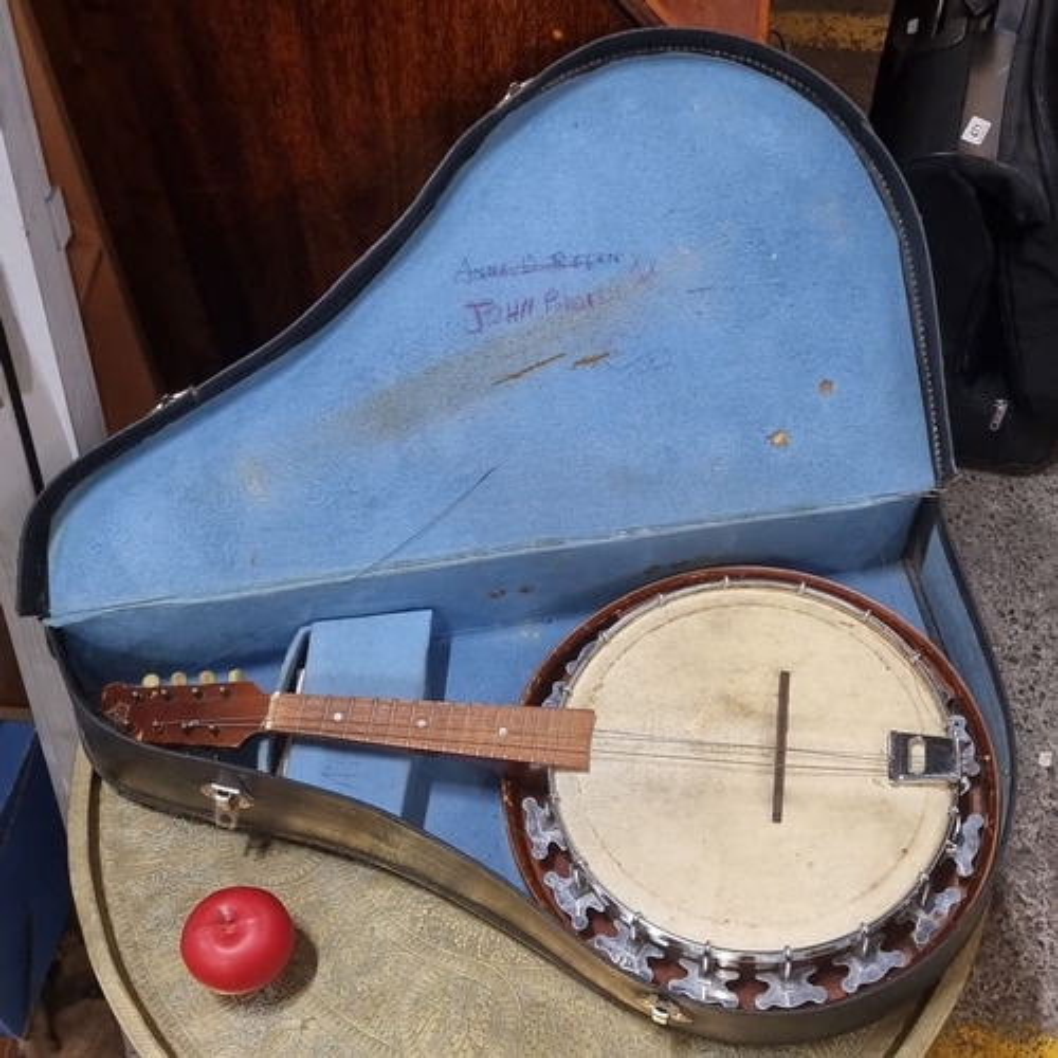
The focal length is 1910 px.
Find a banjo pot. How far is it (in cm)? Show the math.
Location: (758, 792)
Edge pixels: (513, 767), (995, 847)
Apparent size = √((995 − 513)² + (847 − 767)²) = 489 px
True size ≈ 31.7 cm
Depth = focal length × true size ÷ apparent size = 1910 × 31.7 ÷ 489 = 123.8 cm
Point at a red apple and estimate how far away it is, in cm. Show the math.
Location: (238, 940)
Edge pixels: (189, 970), (286, 910)
Apparent size = √((286 − 189)² + (970 − 910)²) = 114 px
True size ≈ 7.0 cm
Depth = focal length × true size ÷ apparent size = 1910 × 7.0 ÷ 114 = 117.3 cm
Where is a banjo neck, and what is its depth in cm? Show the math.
Location: (350, 720)
Edge pixels: (104, 707), (591, 737)
Apparent size = √((591 − 104)² + (737 − 707)²) = 488 px
True size ≈ 32.2 cm
Depth = focal length × true size ÷ apparent size = 1910 × 32.2 ÷ 488 = 126.0 cm
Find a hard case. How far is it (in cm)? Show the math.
Location: (530, 462)
Edge pixels: (98, 767), (902, 191)
Apparent size = √((902 − 98)² + (767 − 191)²) = 989 px
True size ≈ 67.3 cm
Depth = focal length × true size ÷ apparent size = 1910 × 67.3 ÷ 989 = 130.0 cm
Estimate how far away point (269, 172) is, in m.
1.480
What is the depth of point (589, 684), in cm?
129.0
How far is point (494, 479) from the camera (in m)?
1.317
